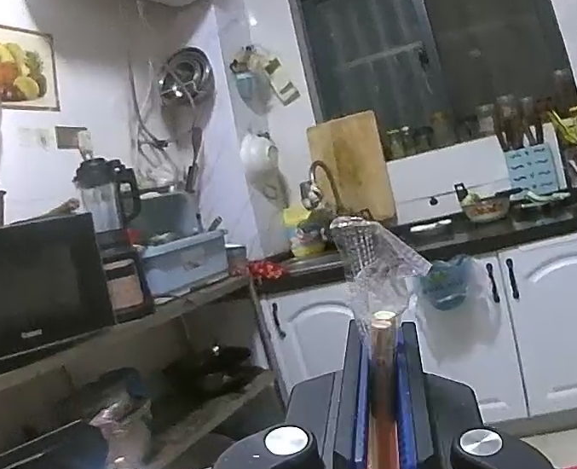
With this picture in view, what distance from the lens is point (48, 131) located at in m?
1.610

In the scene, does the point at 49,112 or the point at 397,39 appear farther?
the point at 397,39

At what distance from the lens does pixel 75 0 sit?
1744 mm

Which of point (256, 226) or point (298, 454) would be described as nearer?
point (298, 454)

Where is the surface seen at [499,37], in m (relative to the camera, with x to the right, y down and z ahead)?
(0.883, -0.849, 1.995)

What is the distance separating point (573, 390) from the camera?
1.451 m

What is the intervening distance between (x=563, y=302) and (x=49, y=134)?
5.682 ft

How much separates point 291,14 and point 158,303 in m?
1.514

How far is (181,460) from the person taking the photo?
56.30 inches

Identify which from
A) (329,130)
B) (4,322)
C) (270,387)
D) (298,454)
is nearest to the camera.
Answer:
(298,454)

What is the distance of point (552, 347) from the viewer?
1.457 metres

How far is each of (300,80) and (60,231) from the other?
59.89 inches

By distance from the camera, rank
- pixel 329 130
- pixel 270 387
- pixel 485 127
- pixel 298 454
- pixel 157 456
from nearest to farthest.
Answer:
pixel 298 454 → pixel 157 456 → pixel 270 387 → pixel 485 127 → pixel 329 130

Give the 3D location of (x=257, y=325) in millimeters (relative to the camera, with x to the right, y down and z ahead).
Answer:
(-113, 320, 1842)

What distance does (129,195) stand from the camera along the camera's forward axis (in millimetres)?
1454

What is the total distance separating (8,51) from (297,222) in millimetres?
1363

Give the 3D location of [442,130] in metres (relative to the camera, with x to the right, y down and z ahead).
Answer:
(0.641, -0.436, 2.101)

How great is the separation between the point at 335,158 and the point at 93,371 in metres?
1.311

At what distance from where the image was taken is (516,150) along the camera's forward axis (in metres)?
1.916

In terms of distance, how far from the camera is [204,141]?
2.183 meters

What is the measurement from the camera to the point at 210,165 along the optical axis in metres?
2.184

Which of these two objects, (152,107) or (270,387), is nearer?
(270,387)

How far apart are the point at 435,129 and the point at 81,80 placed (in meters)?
1.438
